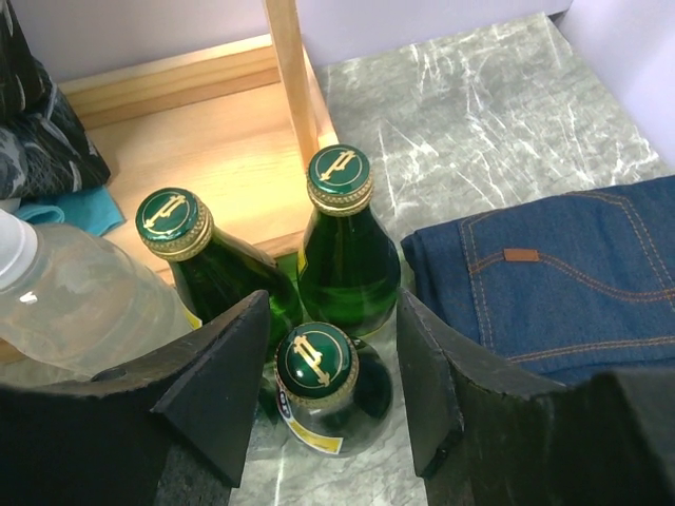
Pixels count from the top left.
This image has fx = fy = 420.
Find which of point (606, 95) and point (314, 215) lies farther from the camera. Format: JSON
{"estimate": "point (606, 95)"}
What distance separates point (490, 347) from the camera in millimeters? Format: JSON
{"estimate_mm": 285}
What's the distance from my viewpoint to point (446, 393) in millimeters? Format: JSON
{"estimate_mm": 71}
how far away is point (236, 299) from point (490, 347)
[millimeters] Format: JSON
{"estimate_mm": 177}
